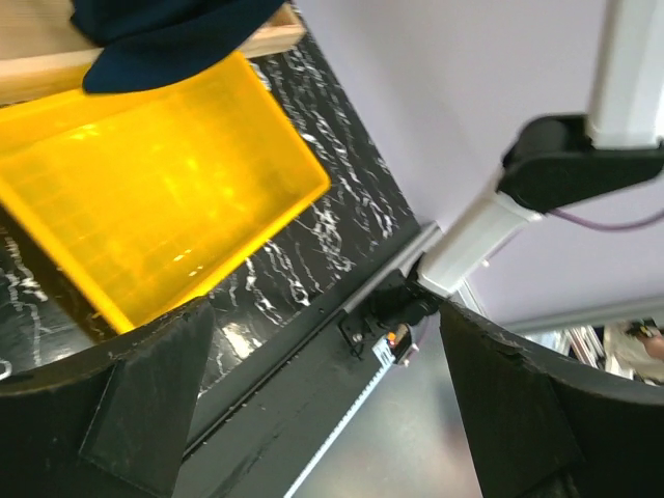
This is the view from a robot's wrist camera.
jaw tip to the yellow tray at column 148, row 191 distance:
421 mm
